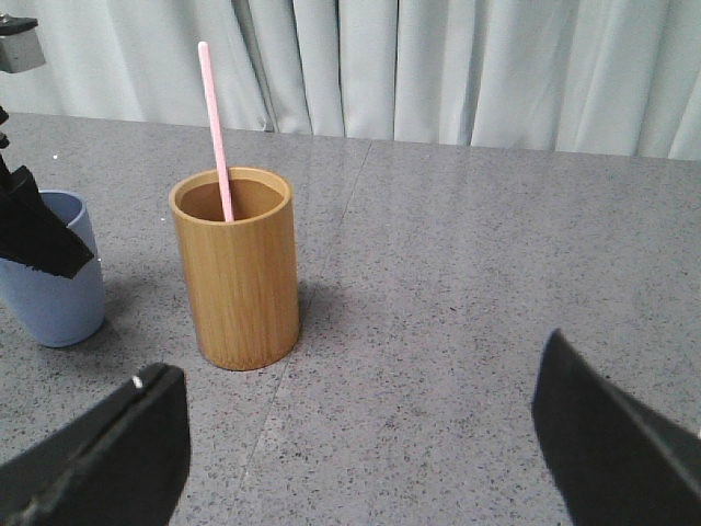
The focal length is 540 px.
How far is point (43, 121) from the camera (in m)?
0.83
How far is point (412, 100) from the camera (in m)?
0.74
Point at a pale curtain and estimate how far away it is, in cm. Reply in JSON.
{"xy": [460, 66], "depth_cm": 71.3}
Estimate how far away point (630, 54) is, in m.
0.66
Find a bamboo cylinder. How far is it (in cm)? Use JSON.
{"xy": [236, 269], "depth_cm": 35.1}
